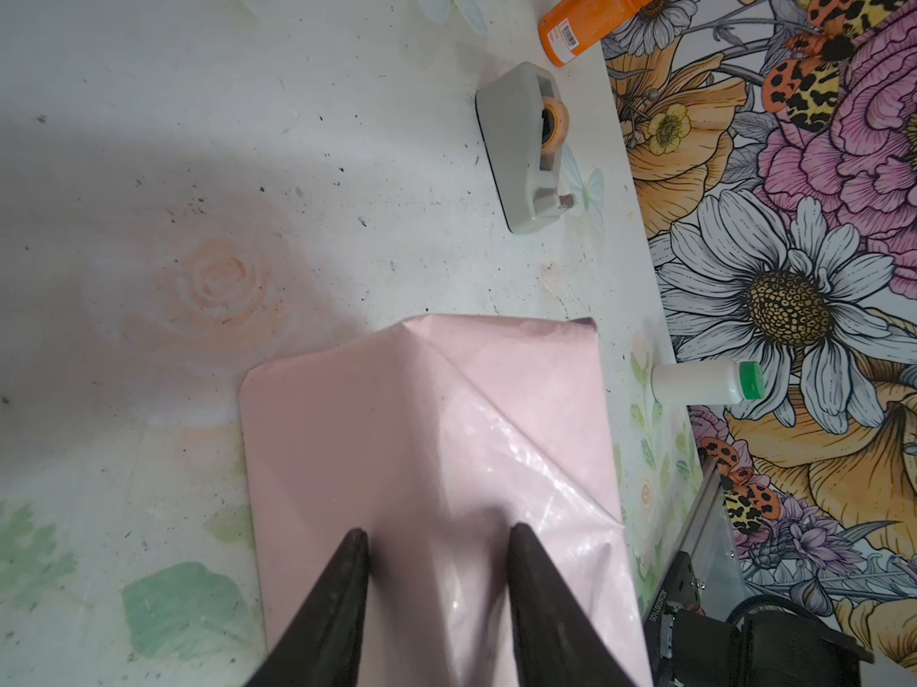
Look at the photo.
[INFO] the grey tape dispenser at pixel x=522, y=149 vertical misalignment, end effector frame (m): 0.07 up
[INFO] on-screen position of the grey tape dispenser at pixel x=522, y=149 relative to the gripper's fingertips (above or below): above
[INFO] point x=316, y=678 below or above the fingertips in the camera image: below
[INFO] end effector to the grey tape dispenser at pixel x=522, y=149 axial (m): 0.28
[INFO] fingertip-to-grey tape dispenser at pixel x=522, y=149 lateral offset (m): 0.07 to the right
